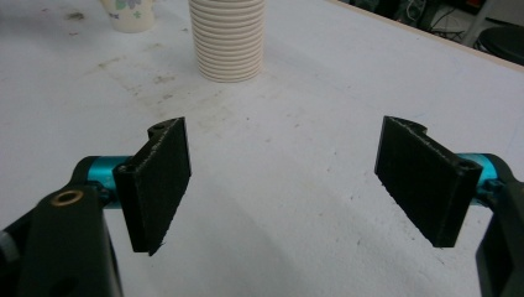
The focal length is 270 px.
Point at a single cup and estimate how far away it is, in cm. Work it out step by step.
Location: (130, 14)
Edge pixels: (109, 16), (153, 16)
Apparent size = 153 - 109 = 44 px
Real size ≈ 5.2 cm
Depth = focal length * real size / apparent size = 270 * 5.2 / 44 = 31.9 cm
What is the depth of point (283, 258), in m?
0.16
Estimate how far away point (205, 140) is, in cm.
22.3
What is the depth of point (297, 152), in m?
0.22
